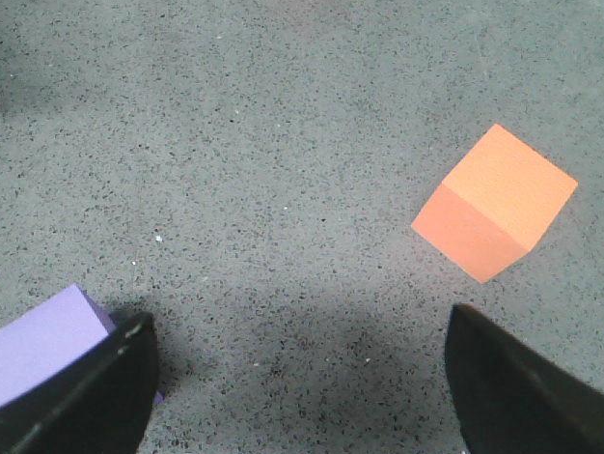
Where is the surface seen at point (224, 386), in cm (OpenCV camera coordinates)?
(-4.4, 9.0, 27.1)

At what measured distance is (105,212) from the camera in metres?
0.30

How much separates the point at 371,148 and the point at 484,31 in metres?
0.17

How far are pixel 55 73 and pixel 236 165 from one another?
0.15 metres

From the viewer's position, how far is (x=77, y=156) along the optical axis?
12.53 inches

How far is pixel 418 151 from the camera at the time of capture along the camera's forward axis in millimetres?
351

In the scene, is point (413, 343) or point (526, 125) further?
point (526, 125)

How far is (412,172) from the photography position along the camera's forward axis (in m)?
0.34

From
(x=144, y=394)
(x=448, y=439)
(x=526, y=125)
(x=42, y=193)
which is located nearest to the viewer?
(x=144, y=394)

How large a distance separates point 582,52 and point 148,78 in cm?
36.6

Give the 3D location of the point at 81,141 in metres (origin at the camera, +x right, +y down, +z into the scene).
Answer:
(-0.150, -0.058, 0.323)

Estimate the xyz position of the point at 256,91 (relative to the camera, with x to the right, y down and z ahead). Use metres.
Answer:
(-0.035, -0.102, 0.357)

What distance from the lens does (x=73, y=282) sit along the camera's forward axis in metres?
0.28

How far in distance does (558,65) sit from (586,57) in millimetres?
31

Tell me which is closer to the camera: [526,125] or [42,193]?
[42,193]

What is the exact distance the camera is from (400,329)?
0.30m

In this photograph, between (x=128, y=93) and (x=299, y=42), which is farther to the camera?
(x=299, y=42)

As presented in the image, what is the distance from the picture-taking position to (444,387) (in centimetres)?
28.5

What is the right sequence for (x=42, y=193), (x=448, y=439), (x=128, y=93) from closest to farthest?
(x=448, y=439)
(x=42, y=193)
(x=128, y=93)

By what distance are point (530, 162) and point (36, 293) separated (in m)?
0.30

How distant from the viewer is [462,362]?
106 millimetres

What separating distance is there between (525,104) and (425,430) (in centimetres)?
26.2

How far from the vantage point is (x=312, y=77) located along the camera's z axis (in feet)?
1.21
